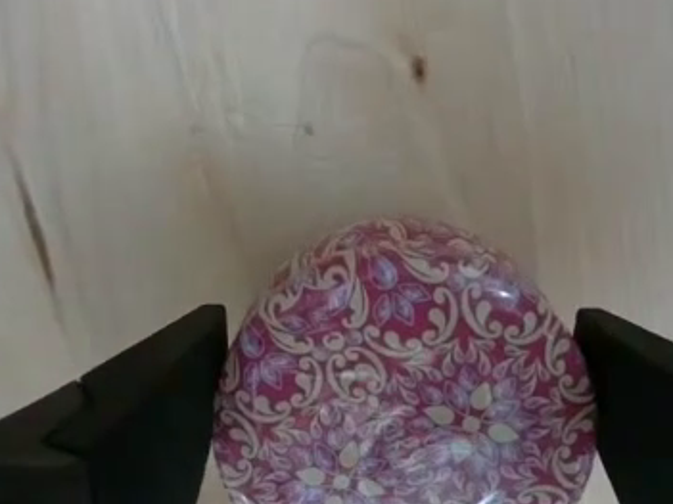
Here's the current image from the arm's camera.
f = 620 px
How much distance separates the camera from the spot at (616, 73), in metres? around 0.122 metres
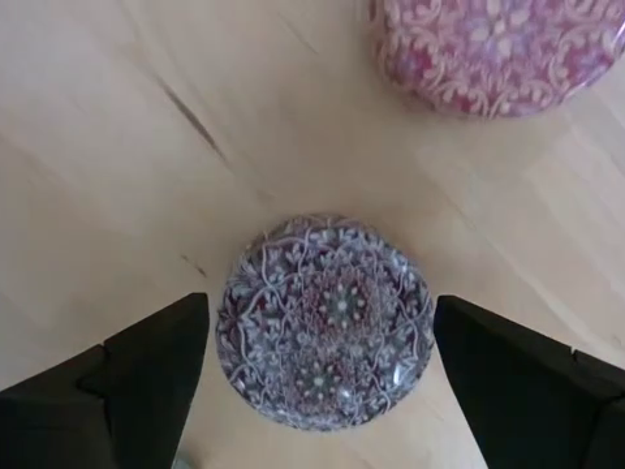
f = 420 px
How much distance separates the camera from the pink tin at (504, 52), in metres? around 0.107 metres
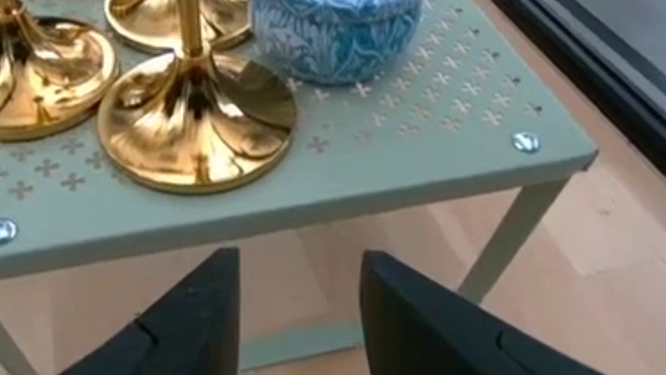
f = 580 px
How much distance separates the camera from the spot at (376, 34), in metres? around 0.195 metres
